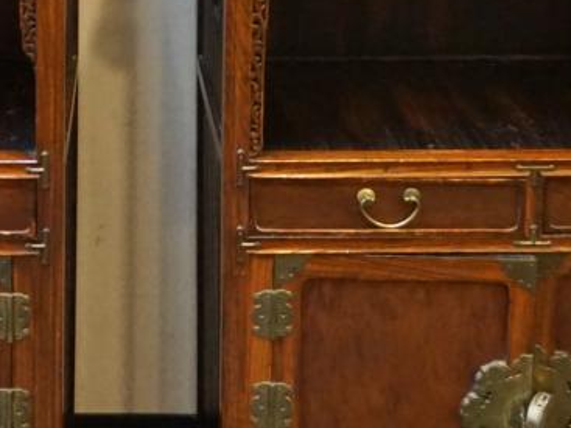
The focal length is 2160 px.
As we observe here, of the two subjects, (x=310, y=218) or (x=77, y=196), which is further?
(x=77, y=196)

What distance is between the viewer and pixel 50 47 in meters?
2.23

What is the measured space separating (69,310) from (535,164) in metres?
0.72

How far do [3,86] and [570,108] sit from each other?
2.21 ft

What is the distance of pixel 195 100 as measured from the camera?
285 centimetres

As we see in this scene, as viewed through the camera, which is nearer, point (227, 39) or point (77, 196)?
point (227, 39)

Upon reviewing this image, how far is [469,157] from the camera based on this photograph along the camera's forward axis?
2.32 metres

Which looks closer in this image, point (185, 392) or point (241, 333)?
point (241, 333)

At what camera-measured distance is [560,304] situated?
2.37m

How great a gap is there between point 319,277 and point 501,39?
584 millimetres

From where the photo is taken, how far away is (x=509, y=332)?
237 cm

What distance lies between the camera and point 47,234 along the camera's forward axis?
2293 mm

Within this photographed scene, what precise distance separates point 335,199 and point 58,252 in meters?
0.30

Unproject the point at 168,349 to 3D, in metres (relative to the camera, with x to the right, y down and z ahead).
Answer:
(-0.16, 0.19, 2.96)

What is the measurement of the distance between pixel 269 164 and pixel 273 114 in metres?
0.20

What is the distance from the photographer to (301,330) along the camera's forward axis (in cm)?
236

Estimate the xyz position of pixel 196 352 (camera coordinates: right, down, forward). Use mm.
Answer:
(-121, 189, 2952)

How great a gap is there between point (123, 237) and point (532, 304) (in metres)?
0.74

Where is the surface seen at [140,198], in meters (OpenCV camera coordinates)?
(-0.19, -0.02, 2.90)

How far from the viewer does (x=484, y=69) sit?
2.72 meters

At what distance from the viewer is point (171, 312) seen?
2942 millimetres
